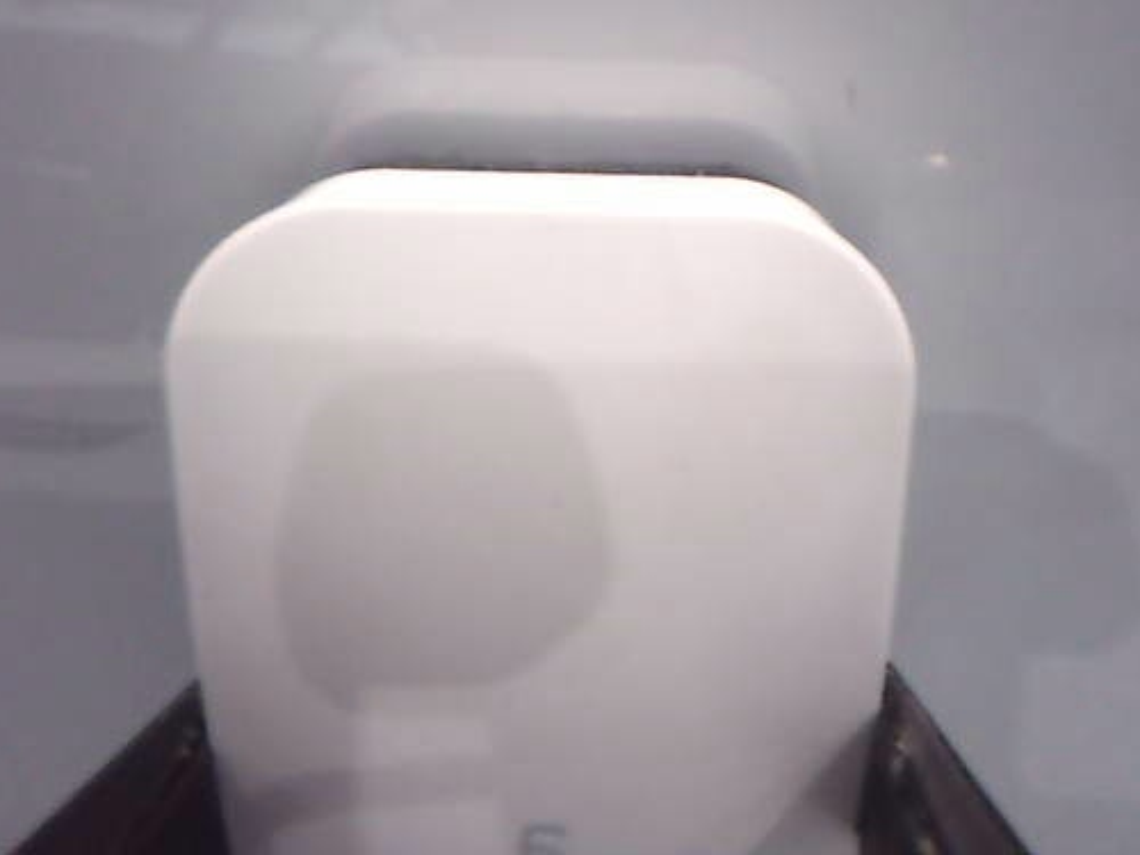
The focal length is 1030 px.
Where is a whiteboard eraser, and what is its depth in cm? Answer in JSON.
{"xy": [539, 516], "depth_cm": 8.9}
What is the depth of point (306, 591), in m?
0.089
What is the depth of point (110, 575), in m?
0.121
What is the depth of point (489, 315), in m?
0.085
